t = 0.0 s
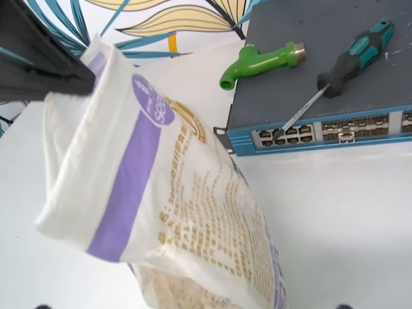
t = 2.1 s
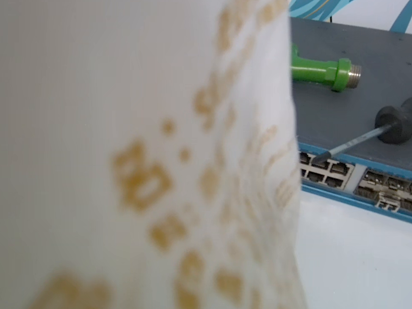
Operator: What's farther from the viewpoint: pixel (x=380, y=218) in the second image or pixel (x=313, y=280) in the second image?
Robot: pixel (x=380, y=218) in the second image
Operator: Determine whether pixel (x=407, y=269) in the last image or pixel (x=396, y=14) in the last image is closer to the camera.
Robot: pixel (x=407, y=269) in the last image
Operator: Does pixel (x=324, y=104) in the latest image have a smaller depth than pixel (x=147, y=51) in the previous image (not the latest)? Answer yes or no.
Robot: yes
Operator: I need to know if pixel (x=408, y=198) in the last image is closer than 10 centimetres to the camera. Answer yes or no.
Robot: no
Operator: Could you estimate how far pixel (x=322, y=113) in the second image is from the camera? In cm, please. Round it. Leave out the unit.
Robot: 25
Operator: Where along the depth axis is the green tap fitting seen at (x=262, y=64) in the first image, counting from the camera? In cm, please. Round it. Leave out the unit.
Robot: 36
